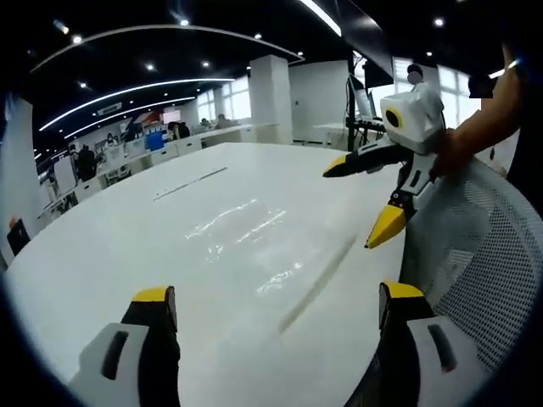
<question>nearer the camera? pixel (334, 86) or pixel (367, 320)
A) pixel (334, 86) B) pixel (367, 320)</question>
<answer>B) pixel (367, 320)</answer>
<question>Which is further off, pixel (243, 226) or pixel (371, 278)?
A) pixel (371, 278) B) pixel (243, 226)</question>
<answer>B) pixel (243, 226)</answer>
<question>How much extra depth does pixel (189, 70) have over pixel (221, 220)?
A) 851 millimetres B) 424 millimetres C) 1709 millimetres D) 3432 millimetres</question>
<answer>D) 3432 millimetres</answer>
